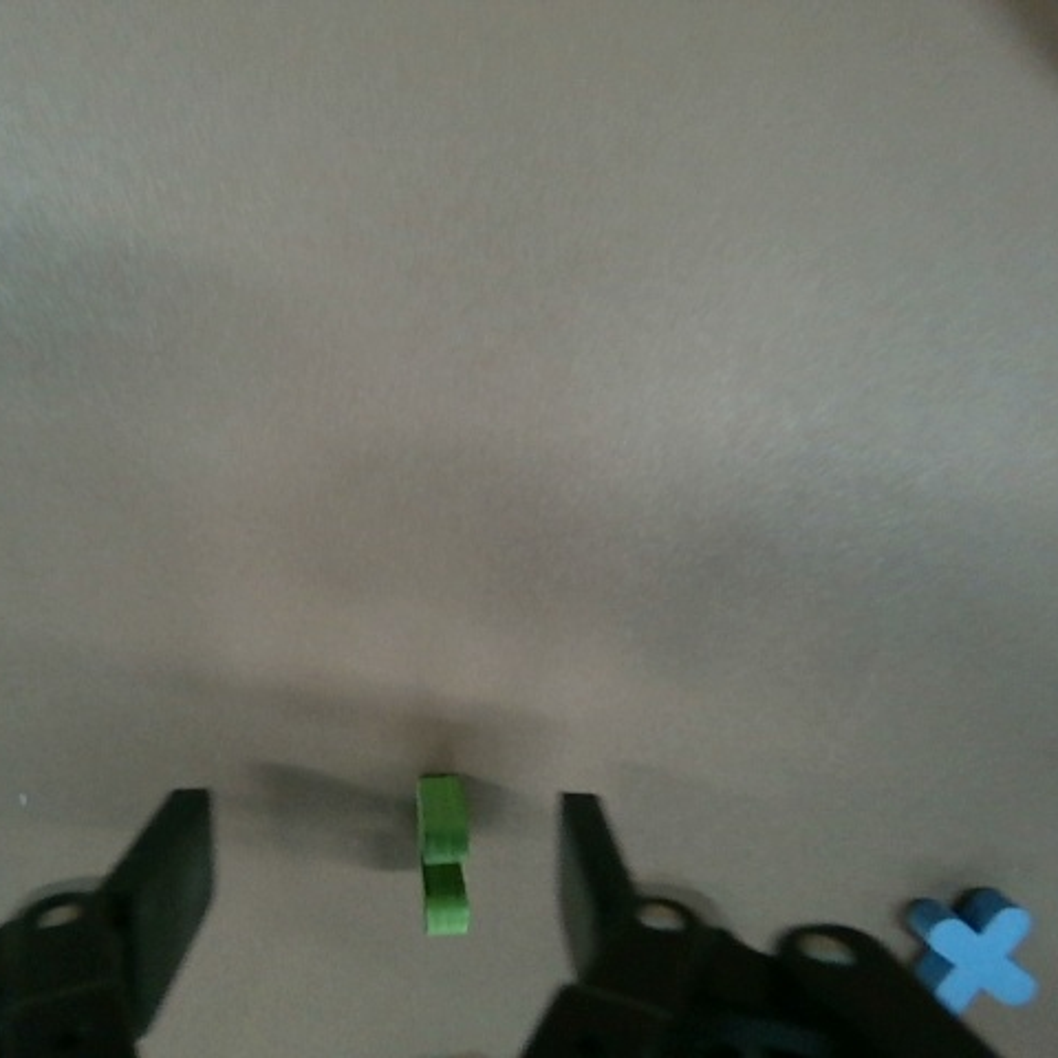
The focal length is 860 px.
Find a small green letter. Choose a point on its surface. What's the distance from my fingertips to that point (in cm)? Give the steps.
Where the fingertips would meet: at (383, 861), depth ≈ 16.4 cm
Small green letter: at (441, 851), depth ≈ 15.8 cm
Forward = object depth - fingertip depth = 15.8 - 16.4 = -0.6 cm
Right of the fingertips ≈ 1.1 cm
Down from the fingertips ≈ -0.4 cm
Straight-line distance = √(forward² + right² + down²) = √((-0.6)² + 1.1² + (-0.4)²) = 1.3 cm
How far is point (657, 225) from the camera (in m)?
0.155
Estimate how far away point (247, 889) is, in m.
0.176
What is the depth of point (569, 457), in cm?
16.2
